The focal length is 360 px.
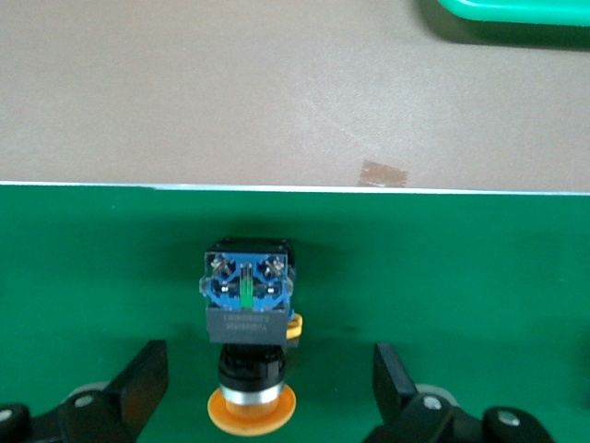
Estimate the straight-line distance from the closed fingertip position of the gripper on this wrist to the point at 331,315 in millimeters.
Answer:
32

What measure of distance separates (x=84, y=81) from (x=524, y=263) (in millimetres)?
272

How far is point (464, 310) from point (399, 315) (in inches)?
1.16

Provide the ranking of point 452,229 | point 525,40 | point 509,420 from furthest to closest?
point 525,40 > point 452,229 > point 509,420

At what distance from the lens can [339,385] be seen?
17.0cm

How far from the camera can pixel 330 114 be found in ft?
0.732

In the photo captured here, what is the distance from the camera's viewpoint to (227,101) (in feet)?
0.738

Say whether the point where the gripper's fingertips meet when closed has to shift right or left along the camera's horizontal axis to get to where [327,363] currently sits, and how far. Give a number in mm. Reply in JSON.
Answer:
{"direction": "right", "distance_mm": 25}

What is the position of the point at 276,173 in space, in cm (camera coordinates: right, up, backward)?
(-1.4, 3.1, -22.9)

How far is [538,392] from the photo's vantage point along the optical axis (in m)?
0.166

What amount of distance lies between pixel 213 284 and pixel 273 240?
0.033 metres

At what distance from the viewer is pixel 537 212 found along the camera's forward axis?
0.156 meters

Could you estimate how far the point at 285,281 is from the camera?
0.141 metres

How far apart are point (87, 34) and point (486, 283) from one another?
0.889 ft

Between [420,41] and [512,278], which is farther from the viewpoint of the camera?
[420,41]

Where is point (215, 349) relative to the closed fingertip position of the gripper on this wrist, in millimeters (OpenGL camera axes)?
(-29, -1, -7)

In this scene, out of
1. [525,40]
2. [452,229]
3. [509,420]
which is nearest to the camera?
[509,420]

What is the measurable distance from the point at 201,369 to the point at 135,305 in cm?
4.4

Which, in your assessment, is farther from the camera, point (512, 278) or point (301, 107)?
point (301, 107)

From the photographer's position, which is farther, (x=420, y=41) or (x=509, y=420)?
(x=420, y=41)

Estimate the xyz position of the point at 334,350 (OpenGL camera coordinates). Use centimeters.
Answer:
(1.7, -6.0, -16.8)

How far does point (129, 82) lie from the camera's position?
226 mm

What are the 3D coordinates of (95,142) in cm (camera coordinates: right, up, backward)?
(-13.2, 5.3, -23.2)

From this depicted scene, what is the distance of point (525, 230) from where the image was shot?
0.157 metres

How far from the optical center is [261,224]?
0.162 metres

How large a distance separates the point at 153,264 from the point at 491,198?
6.15 inches

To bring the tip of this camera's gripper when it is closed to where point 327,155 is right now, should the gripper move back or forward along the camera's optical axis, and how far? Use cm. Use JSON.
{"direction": "forward", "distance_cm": 6.2}
